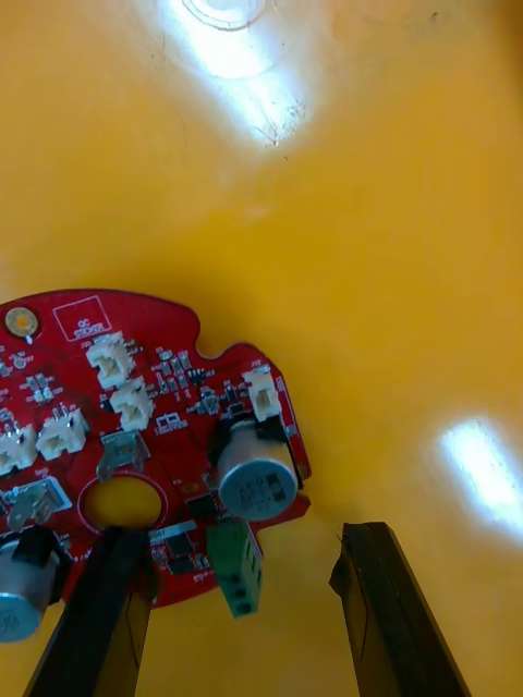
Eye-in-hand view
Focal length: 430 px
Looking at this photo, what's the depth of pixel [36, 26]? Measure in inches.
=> About 3.4 inches.
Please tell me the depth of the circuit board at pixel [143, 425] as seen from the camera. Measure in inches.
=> Depth: 3.5 inches.
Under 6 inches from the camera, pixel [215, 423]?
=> yes
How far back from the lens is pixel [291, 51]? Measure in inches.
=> Pixel [291, 51] sits about 3.5 inches away.
